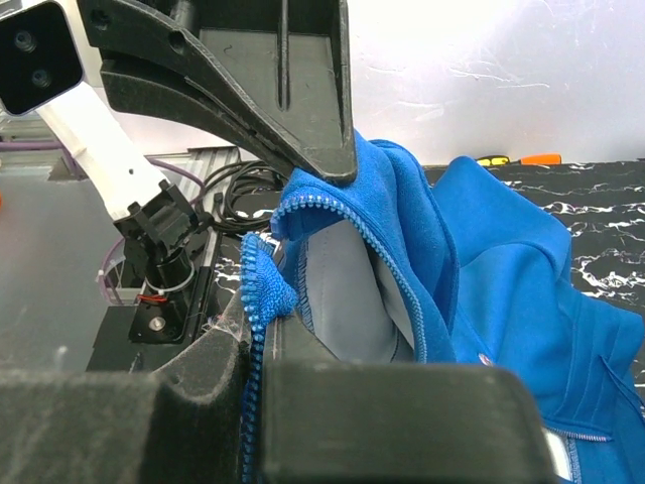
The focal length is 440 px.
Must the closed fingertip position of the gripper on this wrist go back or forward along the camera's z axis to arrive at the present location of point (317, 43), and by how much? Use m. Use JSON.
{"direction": "forward", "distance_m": 0.027}

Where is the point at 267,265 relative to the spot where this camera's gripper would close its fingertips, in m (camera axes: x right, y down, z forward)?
(0.005, -0.013, -0.032)

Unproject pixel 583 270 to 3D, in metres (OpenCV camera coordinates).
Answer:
(0.339, 0.038, 0.595)

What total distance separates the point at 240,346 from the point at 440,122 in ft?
2.491

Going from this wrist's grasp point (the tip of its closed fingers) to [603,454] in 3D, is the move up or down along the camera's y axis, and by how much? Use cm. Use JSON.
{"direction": "down", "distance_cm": 17.1}

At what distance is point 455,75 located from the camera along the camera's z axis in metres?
0.721

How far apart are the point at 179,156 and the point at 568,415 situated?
71.8 cm

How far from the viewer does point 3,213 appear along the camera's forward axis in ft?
2.324

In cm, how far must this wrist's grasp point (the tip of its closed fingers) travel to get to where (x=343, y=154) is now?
5.6

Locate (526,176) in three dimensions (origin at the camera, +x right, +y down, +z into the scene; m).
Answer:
(0.332, -0.106, 0.741)

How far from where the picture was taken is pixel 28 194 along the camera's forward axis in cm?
74.7

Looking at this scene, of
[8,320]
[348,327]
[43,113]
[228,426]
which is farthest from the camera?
[8,320]

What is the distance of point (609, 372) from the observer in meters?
0.443

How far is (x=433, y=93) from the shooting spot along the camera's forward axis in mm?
743

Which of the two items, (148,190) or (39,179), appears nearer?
(148,190)

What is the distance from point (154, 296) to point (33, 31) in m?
0.420

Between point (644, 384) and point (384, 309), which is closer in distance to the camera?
point (384, 309)

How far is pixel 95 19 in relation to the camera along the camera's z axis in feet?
0.523

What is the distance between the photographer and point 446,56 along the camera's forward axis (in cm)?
70.1

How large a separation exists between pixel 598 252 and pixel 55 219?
2.696 feet

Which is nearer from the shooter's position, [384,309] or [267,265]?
[267,265]

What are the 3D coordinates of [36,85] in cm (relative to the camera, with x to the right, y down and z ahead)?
(-12.5, -6.9, 18.1)

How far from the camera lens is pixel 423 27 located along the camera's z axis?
0.671 meters

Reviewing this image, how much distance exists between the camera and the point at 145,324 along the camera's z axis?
532 millimetres

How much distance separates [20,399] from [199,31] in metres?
0.172

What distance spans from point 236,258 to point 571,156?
63.4 cm

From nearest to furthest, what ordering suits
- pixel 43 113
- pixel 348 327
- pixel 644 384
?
pixel 348 327, pixel 43 113, pixel 644 384
